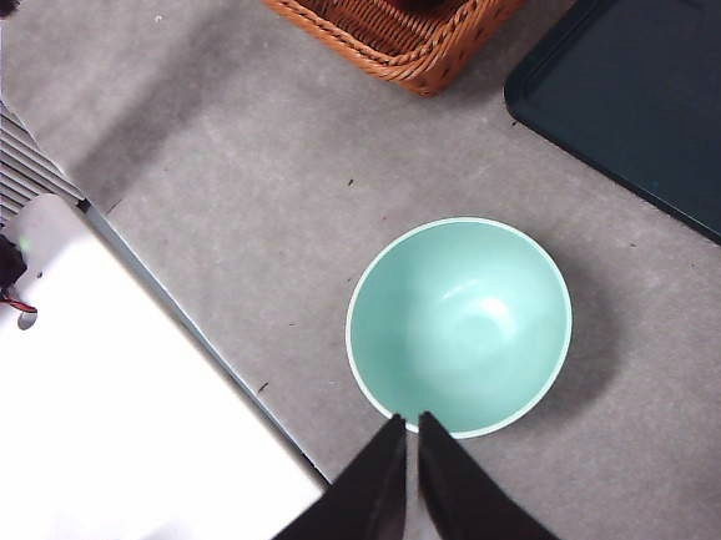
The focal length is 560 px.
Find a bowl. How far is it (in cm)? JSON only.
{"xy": [460, 324], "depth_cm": 34.1}
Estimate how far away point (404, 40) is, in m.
0.429
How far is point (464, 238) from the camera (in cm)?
31.8
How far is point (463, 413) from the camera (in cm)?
29.9
